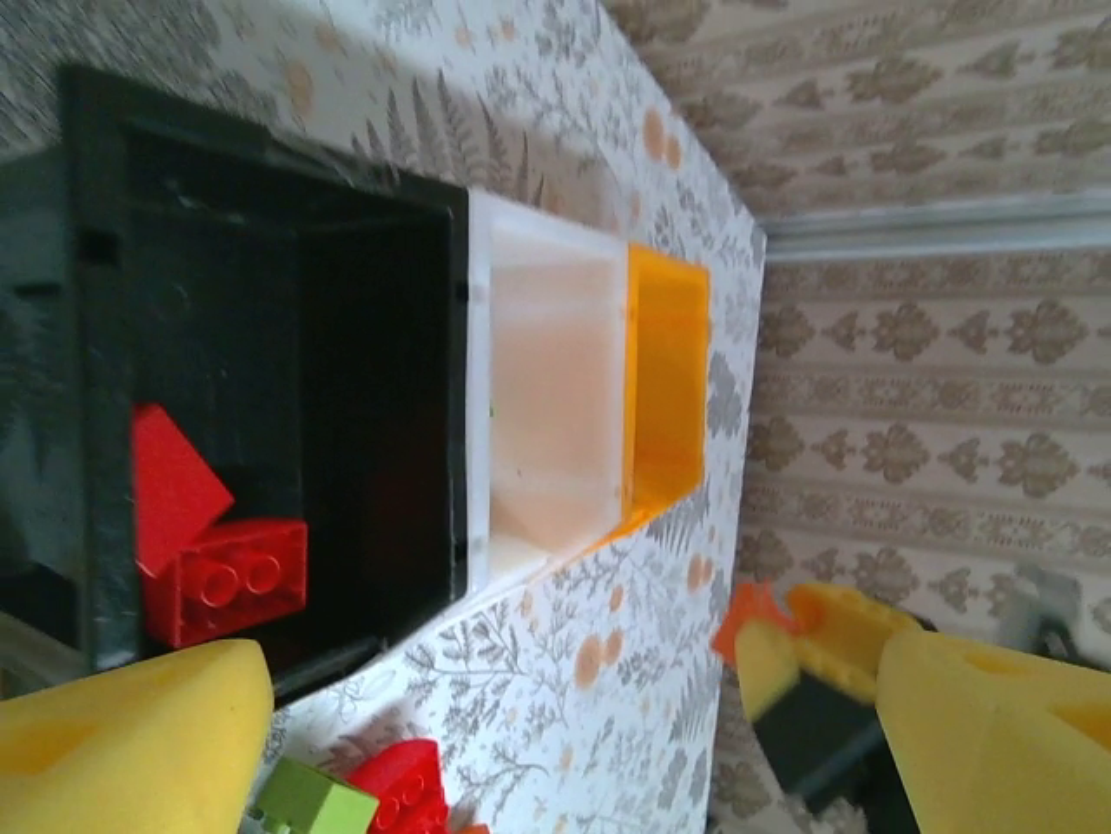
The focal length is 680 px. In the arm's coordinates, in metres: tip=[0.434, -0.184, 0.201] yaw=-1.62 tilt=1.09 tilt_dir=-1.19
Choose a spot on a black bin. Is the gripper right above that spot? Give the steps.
Black bin: at (295, 261)
Spot straight below the gripper: (33, 533)
Offset right in the image ≈ 0.095 m
Offset up in the image ≈ 0.084 m
Image right, in the arm's axes = (cos(yaw), sin(yaw)) = (cos(-1.62), sin(-1.62)) = (-0.049, -0.999)
Image up, in the arm's axes = (-sin(yaw), cos(yaw)) = (0.999, -0.049)
Move = offset right * image right + offset up * image up = 0.095 * (-0.049, -0.999) + 0.084 * (0.999, -0.049) = (0.079, -0.099) m
New position = tip + move = (0.434, -0.184) + (0.079, -0.099) = (0.513, -0.283) m
Length of the move = sqrt(0.079^2 + (-0.099)^2) = 0.127 m
Lined up (within 0.02 m)? 0.127 >= 0.02, so no
